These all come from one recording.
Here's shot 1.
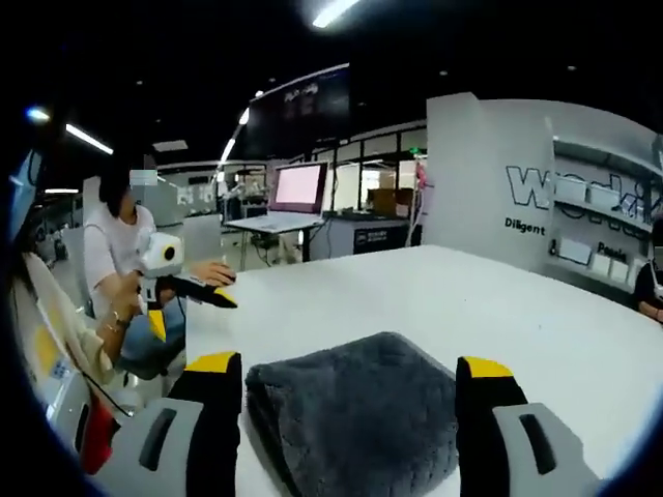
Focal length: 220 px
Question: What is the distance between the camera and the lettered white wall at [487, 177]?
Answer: 210.2 cm or so.

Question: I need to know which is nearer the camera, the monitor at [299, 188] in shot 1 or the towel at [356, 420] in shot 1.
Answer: The towel is the nearer one.

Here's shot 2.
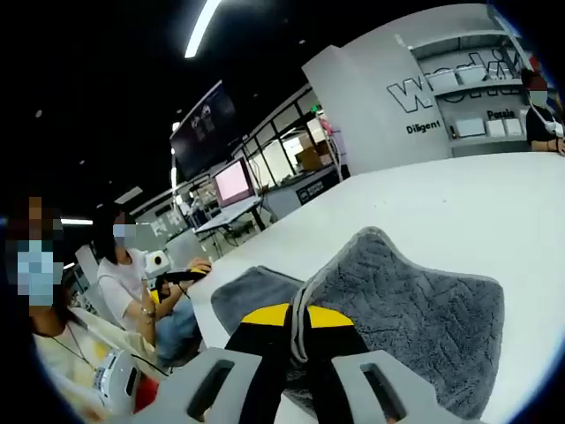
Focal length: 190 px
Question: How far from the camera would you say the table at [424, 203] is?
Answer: About 43.6 cm.

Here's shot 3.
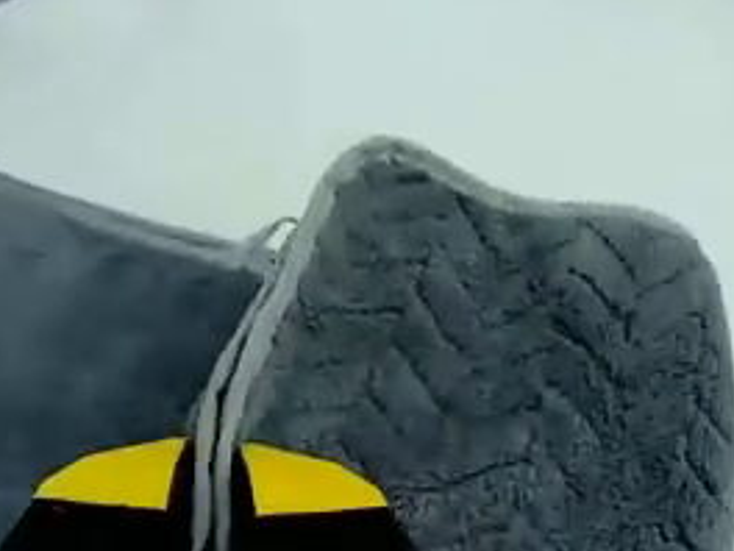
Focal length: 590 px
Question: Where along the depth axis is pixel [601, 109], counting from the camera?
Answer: Looks like 36.6 cm.

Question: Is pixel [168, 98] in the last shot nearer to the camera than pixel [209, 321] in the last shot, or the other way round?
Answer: Pixel [209, 321] in the last shot, I think.

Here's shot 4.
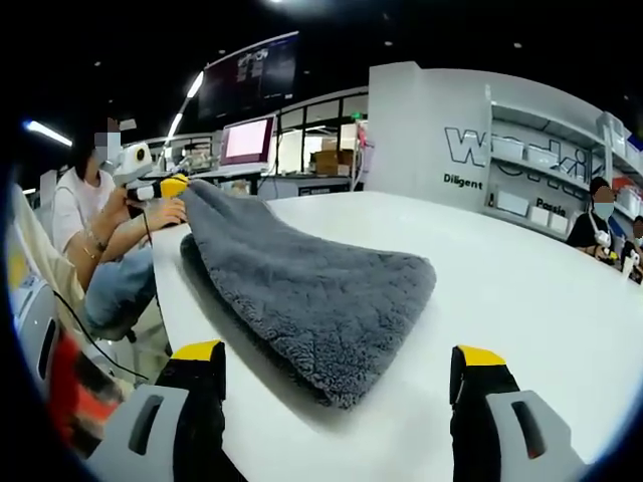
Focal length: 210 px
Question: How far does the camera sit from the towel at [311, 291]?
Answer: I'd estimate 16.6 cm.

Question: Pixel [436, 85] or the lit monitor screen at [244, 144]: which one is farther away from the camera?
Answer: It would be pixel [436, 85].

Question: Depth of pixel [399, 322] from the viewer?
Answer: Its depth is about 13.0 cm.

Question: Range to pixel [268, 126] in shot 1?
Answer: 81.5 cm or so.

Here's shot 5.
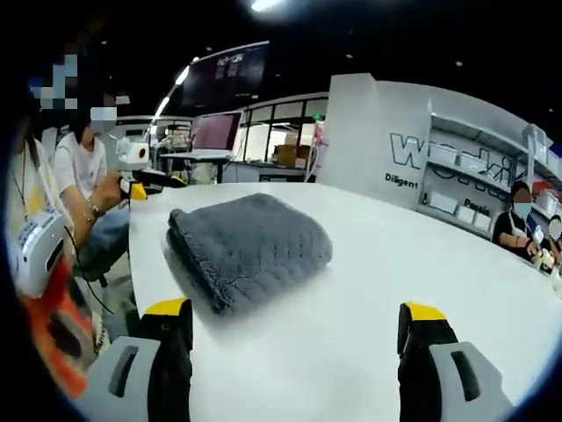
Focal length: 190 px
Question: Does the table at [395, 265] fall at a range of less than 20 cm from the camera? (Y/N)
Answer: N

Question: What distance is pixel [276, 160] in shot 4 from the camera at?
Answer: Approximately 496.2 cm.

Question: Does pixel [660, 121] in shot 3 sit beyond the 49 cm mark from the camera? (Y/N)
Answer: N

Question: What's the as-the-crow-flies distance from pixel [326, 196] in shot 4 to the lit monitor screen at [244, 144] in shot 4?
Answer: 46.7 cm or so.

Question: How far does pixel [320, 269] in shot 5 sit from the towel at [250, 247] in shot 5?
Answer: That's roughly 12.9 cm.

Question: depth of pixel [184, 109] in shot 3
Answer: Looks like 38.7 cm.

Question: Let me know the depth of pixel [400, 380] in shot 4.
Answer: Maybe 13.1 cm.

